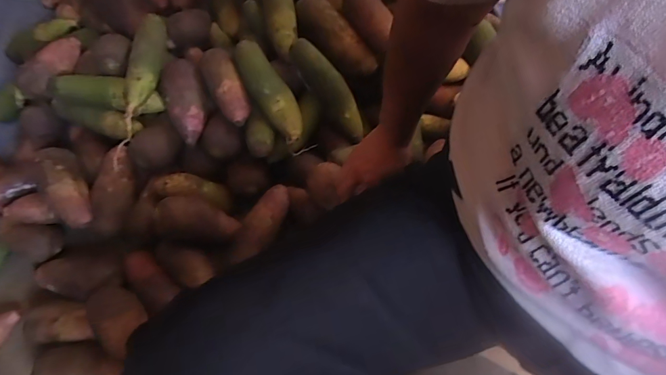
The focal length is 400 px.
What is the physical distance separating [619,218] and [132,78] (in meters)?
0.724

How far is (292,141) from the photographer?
2.285 feet

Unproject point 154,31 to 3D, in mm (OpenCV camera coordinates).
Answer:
(-333, -291, 738)

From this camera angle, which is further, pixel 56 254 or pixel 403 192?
pixel 56 254

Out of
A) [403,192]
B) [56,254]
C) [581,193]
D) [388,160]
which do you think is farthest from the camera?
[56,254]

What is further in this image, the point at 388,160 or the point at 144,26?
the point at 144,26

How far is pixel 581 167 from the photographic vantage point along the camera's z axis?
184 mm

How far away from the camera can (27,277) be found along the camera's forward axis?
72.0 cm

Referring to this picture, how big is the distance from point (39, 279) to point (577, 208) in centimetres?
82.8

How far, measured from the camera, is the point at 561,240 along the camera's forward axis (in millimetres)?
223

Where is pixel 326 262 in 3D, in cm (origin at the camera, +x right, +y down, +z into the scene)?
(-0.5, 5.9, 31.2)

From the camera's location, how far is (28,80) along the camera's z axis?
745 mm

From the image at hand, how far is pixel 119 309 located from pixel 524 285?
1.913 feet

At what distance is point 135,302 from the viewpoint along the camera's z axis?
628 millimetres

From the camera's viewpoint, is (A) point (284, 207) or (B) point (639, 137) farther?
(A) point (284, 207)

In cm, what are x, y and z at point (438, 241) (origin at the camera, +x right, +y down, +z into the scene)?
(9.1, 4.7, 34.0)

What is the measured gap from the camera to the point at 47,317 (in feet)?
2.093

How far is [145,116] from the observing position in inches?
30.50

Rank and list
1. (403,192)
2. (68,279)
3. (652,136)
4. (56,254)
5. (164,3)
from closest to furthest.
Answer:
(652,136), (403,192), (68,279), (56,254), (164,3)

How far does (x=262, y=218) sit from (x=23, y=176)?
463 millimetres

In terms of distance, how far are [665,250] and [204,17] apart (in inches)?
34.44

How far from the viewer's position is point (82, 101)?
74.8 cm

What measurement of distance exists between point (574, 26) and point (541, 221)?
0.107m
